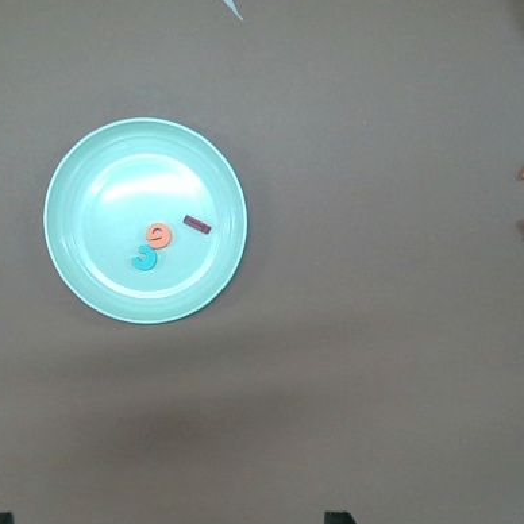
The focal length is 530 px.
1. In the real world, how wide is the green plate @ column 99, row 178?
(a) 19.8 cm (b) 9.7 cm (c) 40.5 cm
a
